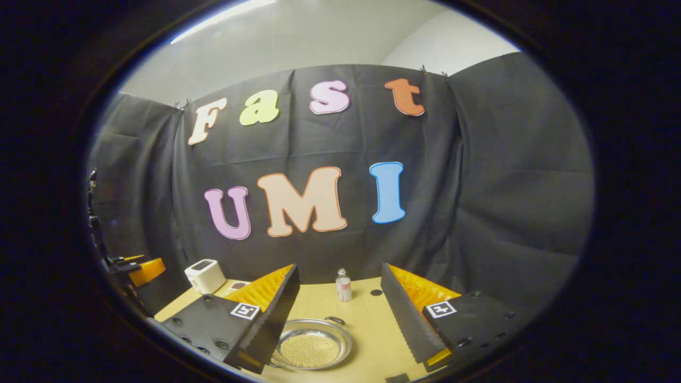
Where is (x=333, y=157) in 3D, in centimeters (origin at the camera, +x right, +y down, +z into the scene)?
(-4.0, -21.2, 81.9)

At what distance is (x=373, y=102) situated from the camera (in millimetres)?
810

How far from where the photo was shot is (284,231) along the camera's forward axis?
2.660 ft

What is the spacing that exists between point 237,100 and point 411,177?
1.181 meters

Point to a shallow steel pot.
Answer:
(311, 347)

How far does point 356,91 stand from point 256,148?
2.175 feet

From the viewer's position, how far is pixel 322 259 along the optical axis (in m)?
0.839

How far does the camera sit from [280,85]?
77.4cm

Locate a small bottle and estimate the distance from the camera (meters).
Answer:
(343, 285), 0.637 meters

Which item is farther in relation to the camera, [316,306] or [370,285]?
[370,285]

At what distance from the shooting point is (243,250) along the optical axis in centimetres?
79.8

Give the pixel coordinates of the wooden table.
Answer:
(367,329)

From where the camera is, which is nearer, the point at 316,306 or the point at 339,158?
the point at 316,306

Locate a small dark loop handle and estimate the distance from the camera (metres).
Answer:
[335,319], 0.494 metres

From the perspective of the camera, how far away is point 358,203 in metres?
0.842

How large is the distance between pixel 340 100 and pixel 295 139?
356 mm

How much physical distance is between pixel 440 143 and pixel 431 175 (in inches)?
8.85

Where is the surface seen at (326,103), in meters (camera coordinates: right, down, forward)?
(-0.079, -0.570, 0.801)

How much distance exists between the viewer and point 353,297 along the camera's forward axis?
2.218 feet

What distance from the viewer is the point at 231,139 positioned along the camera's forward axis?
0.766m
